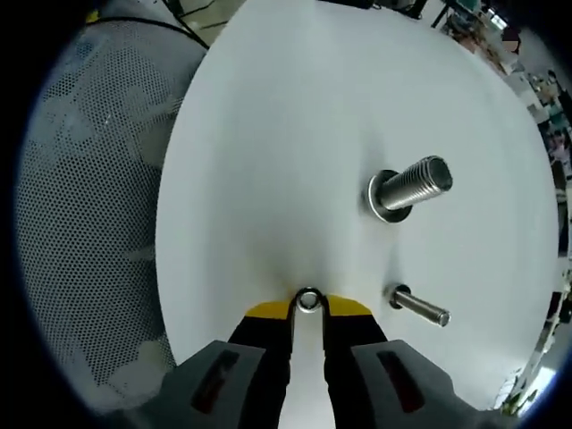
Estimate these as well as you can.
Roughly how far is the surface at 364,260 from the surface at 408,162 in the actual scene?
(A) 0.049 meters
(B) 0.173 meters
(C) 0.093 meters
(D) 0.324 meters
C

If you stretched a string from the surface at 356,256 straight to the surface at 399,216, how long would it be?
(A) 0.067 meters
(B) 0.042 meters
B

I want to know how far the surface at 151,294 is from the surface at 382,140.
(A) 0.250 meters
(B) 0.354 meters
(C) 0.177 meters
A

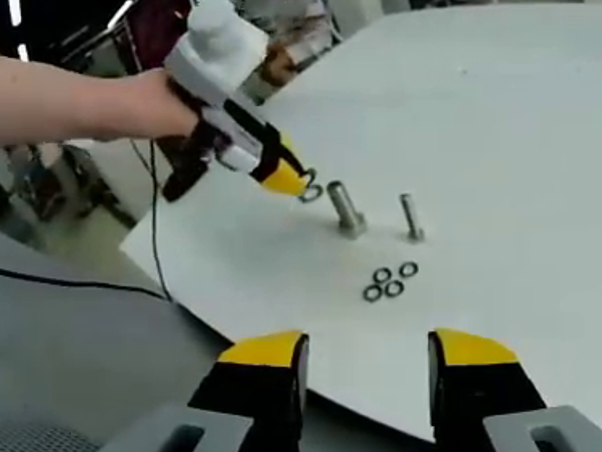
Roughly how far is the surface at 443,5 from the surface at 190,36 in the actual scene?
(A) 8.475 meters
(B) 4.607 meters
B

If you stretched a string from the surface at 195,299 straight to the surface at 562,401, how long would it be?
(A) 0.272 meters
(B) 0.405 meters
B

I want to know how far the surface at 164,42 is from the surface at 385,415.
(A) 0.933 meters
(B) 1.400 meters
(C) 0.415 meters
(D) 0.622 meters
A

